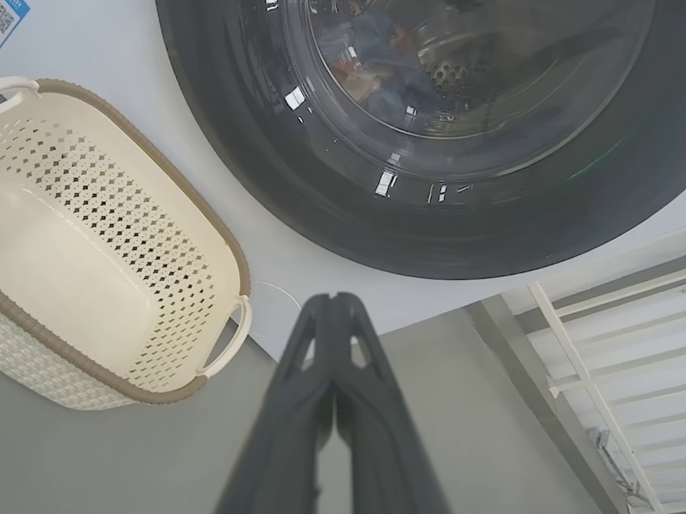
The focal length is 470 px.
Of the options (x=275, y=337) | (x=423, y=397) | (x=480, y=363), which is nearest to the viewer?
(x=275, y=337)

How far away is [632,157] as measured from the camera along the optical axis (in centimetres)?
37.2

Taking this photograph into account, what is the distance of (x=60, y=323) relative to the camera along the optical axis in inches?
18.62

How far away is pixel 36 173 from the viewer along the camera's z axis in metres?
0.484

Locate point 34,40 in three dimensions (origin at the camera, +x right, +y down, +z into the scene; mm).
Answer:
(-301, -211, 430)

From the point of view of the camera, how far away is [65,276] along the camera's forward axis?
0.497 meters

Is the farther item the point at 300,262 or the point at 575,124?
the point at 300,262

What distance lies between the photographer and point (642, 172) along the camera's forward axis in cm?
37.3

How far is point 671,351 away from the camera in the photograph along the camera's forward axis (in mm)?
1696

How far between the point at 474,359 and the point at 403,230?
1171 mm

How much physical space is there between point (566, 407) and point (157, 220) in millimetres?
1857

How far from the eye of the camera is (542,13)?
1.194 ft

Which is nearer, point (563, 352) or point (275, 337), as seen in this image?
point (275, 337)

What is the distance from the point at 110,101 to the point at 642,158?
496 mm

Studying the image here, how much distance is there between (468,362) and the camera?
4.749 feet

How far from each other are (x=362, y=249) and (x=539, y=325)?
5.146 ft

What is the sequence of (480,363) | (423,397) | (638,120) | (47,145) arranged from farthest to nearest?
(480,363) → (423,397) → (47,145) → (638,120)

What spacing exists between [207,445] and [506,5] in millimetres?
562

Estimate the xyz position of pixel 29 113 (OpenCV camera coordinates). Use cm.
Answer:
(-29.0, -13.2, 41.4)

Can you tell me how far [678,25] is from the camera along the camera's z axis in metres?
0.317

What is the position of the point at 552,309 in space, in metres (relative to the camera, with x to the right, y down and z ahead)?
(0.751, 0.191, 1.670)

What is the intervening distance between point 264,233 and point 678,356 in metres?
1.782

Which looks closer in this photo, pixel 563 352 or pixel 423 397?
pixel 423 397
